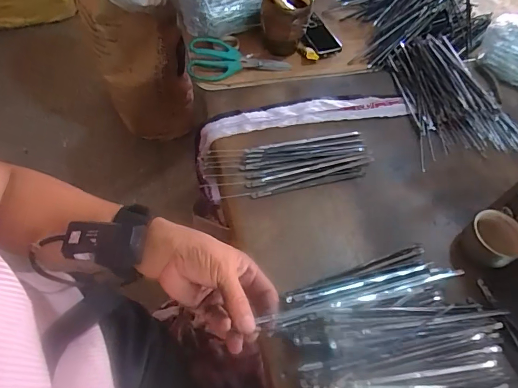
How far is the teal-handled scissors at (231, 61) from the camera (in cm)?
71.2
